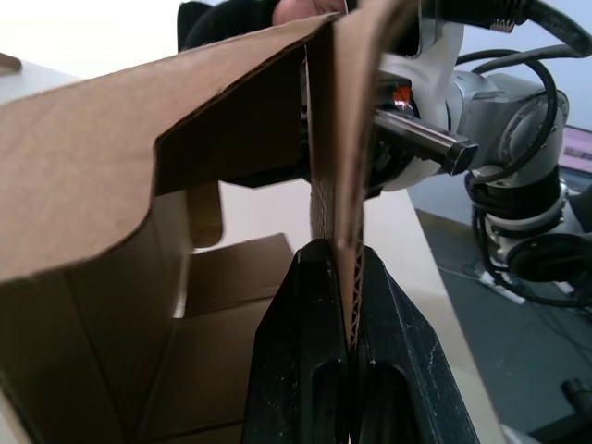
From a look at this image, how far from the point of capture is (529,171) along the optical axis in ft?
0.87

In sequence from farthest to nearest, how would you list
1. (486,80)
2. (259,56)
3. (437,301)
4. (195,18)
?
(195,18) → (437,301) → (486,80) → (259,56)

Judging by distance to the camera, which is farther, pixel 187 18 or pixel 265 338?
pixel 187 18

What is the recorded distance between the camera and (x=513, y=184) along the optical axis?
276 millimetres

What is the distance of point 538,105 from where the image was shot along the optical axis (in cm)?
23.7

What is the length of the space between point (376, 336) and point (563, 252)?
31.5 cm

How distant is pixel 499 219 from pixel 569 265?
0.07 metres

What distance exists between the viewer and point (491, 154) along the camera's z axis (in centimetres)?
25.8

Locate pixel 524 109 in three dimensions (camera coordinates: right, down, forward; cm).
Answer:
(15.2, -7.2, 23.7)

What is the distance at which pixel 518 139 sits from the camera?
24.6cm

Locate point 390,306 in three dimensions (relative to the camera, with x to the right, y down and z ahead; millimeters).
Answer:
(17, 16, 66)

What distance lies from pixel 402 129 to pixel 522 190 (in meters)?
0.20

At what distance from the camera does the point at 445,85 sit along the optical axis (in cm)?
19.7

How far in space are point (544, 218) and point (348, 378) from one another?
304 mm

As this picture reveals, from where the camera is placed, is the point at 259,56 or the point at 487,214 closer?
the point at 259,56

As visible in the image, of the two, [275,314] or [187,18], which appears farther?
[187,18]

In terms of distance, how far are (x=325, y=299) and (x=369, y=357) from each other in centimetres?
1.3

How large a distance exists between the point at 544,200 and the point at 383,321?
28.7 cm

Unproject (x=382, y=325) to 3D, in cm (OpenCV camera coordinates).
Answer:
(1.5, 1.8, 6.2)

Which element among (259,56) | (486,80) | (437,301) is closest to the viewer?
(259,56)

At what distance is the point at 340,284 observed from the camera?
0.230ft

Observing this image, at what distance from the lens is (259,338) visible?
2.45 inches

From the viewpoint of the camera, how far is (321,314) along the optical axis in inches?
2.53
